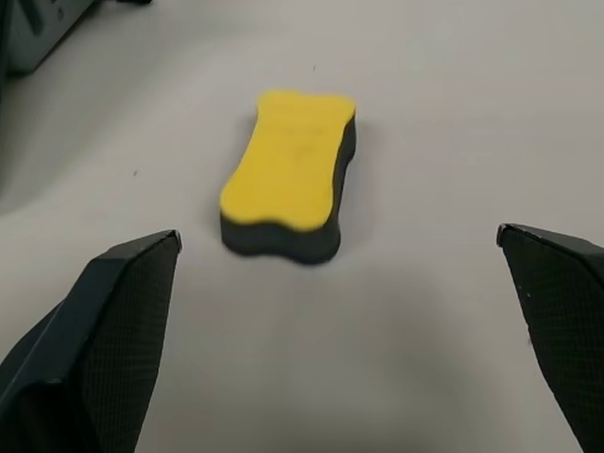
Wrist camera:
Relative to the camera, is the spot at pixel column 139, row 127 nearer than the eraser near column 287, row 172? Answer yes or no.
no
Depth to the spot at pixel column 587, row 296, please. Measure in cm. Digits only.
7.4
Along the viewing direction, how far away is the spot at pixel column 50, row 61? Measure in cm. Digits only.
21.2
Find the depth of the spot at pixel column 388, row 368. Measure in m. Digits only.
0.118
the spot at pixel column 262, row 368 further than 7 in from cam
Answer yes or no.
no
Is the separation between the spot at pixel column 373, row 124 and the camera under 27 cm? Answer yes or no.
yes
